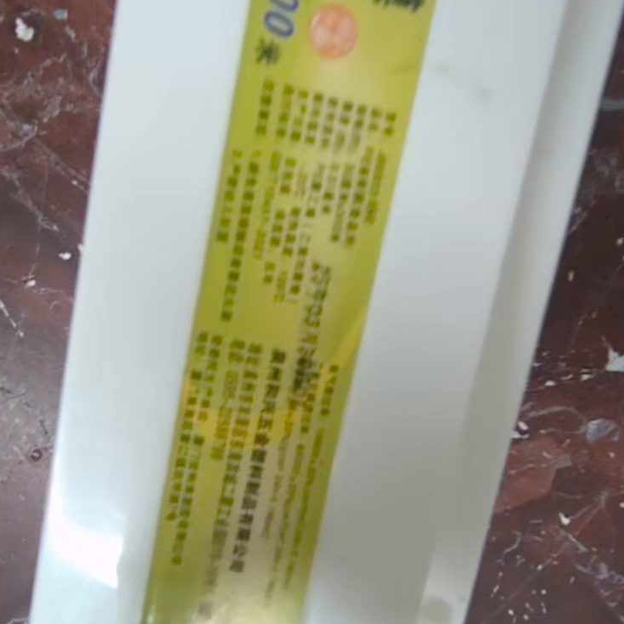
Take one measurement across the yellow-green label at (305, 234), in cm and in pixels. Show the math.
Physical size ≈ 3.0 cm
Edge pixels: (214, 216), (379, 250)
Apparent size = sqrt((379 - 214)^2 + (250 - 216)^2) = 168 px
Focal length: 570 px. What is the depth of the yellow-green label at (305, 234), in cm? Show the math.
Depth = focal length * physical size / apparent size = 570 * 3.0 / 168 = 10.2 cm
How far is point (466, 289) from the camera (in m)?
0.106
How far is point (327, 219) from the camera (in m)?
0.102
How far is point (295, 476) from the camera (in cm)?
10.9
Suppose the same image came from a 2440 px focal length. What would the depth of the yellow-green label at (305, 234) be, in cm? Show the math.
Depth = focal length * physical size / apparent size = 2440 * 3.0 / 168 = 43.6 cm
